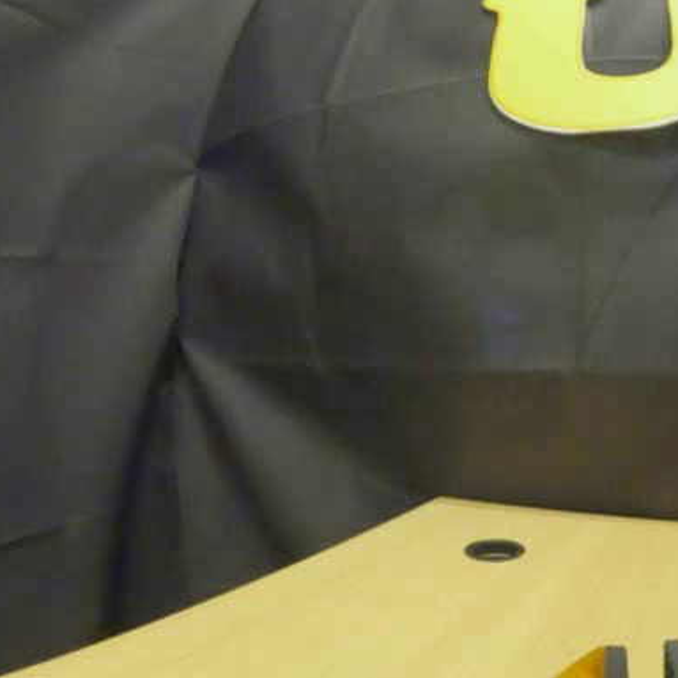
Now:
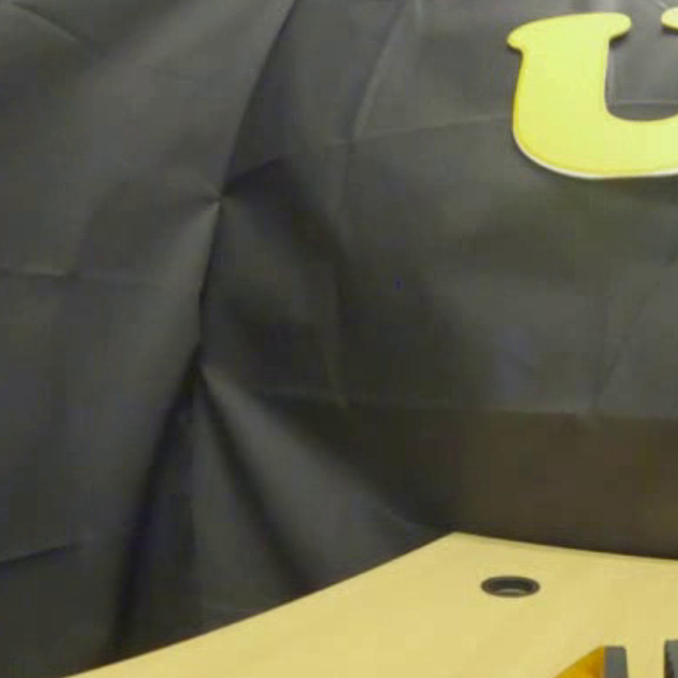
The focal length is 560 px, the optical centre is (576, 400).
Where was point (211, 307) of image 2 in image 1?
[189, 279]
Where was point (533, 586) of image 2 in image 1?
[518, 550]
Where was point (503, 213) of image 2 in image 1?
[480, 172]
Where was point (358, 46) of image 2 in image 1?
[332, 15]
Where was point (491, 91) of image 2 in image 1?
[466, 51]
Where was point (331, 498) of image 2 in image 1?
[314, 466]
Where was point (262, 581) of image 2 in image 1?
[247, 553]
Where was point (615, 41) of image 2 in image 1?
[592, 0]
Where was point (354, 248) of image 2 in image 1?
[331, 213]
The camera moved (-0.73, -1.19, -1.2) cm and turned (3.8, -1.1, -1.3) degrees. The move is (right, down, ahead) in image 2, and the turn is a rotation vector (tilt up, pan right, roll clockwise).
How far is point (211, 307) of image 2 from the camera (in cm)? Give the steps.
Match in image 1: (189, 279)
Lens distortion: too large to triangulate
Estimated depth ≈ 68.2 cm
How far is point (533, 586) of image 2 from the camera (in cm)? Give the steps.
Match in image 1: (518, 550)
Lens distortion: too large to triangulate
Estimated depth ≈ 54.3 cm
